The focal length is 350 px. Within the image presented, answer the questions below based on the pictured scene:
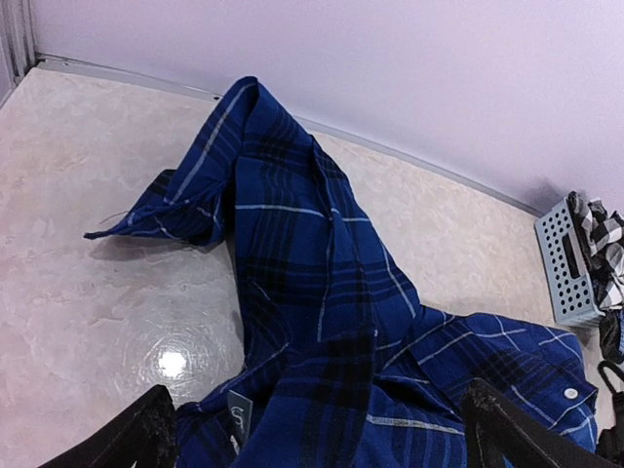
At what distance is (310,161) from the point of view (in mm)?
314

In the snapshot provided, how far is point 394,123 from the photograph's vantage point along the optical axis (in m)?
0.429

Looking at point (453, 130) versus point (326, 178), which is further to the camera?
point (453, 130)

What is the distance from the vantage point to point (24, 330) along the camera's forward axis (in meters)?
0.192

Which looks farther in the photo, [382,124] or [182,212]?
[382,124]

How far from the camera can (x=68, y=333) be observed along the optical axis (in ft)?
0.682

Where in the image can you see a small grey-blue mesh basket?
[565,261]

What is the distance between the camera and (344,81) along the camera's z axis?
1.227 ft

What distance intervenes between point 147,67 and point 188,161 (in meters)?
0.202

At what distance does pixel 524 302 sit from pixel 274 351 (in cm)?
38.9

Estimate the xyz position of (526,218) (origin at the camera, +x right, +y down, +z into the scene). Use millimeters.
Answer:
(387, -29, 541)

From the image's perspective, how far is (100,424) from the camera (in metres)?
0.190

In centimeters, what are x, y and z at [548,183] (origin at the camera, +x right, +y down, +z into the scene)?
(42.5, -9.2, 51.7)

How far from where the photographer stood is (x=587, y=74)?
315 millimetres

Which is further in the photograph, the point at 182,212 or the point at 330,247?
the point at 330,247

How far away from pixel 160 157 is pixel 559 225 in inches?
23.39

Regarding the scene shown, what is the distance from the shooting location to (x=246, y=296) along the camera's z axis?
27.2 centimetres

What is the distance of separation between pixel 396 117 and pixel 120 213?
1.122 feet
